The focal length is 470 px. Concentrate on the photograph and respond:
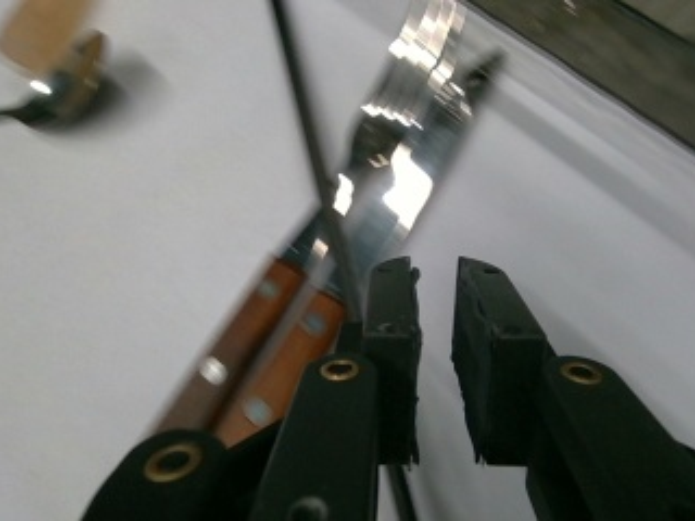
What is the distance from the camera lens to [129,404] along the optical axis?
0.466 ft

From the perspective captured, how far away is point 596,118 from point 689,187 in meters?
0.037

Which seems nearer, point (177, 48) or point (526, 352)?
point (526, 352)

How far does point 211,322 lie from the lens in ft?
0.484

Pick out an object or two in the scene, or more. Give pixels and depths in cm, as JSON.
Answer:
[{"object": "wooden handles", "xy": [263, 359], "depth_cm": 13.1}]

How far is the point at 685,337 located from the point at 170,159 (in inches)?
6.87

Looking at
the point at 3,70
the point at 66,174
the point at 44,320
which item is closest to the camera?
the point at 44,320

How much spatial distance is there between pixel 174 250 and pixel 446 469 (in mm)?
108

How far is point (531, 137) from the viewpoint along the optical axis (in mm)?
154

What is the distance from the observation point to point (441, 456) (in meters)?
0.121

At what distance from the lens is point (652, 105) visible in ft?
0.464

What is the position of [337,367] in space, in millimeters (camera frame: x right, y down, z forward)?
(-1, 16, 69)

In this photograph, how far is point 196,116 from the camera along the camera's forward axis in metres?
0.181

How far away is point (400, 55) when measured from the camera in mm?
175

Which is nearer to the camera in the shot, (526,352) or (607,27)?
(526,352)

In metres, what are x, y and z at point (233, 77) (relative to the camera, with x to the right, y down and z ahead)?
(-0.044, -0.071, 0.186)

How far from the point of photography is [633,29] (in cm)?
13.0

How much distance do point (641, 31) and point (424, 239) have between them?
3.41 inches
